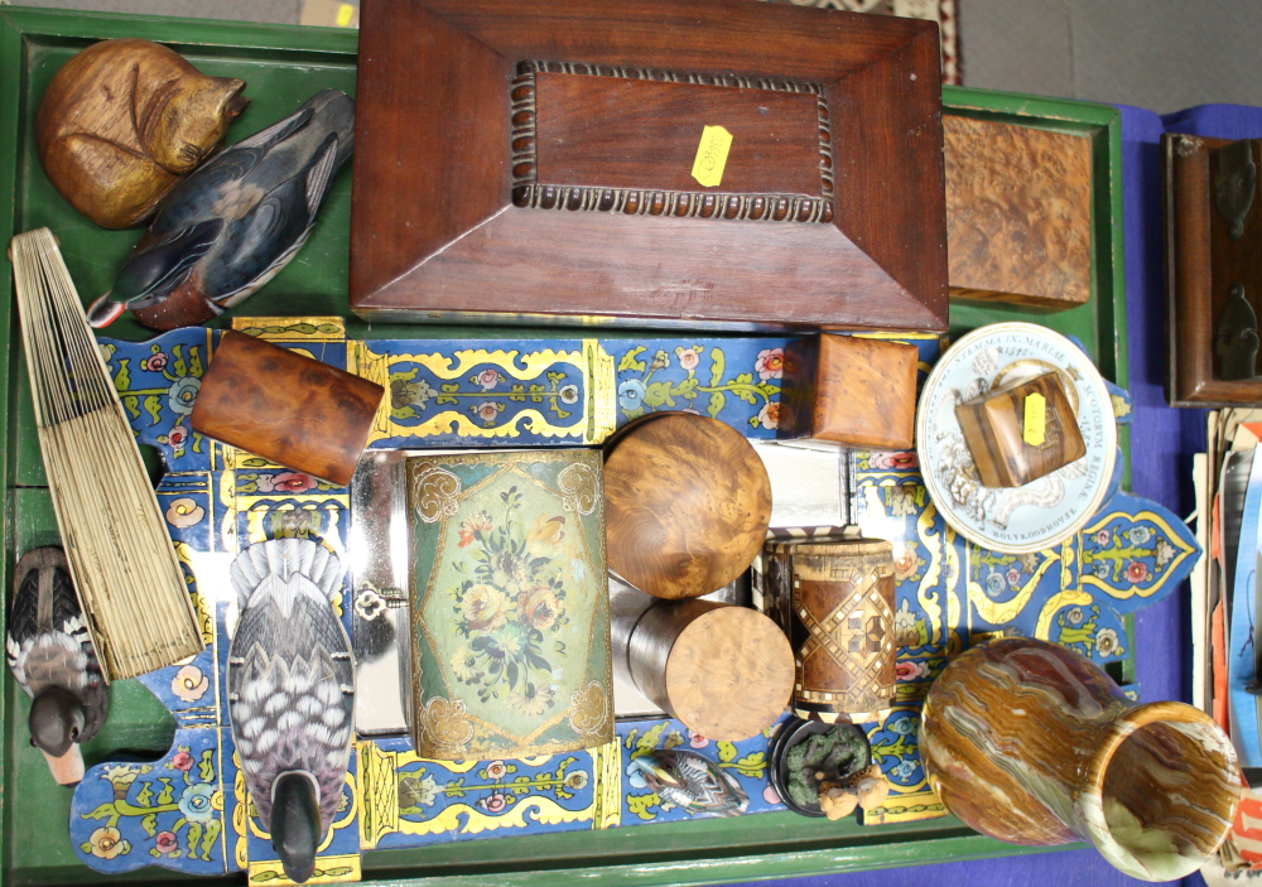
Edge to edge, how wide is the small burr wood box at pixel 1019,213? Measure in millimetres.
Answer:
100
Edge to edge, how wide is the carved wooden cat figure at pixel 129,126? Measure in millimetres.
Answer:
95
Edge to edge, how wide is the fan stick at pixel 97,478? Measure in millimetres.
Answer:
43
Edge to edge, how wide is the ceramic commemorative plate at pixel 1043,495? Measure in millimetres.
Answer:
102
